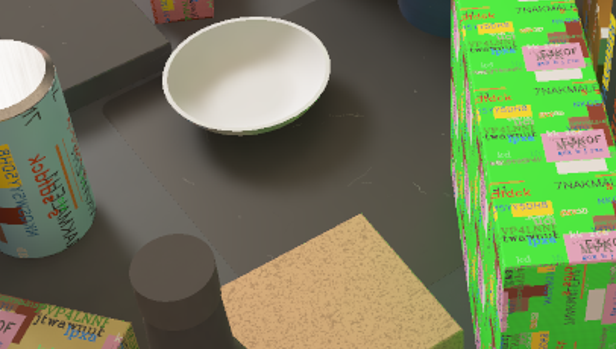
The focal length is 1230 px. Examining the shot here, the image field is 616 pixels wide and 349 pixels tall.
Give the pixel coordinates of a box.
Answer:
[539, 213]

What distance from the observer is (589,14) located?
2.666 feet

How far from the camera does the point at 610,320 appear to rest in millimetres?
537

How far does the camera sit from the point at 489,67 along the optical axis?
0.590 metres

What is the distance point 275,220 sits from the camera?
75.0cm
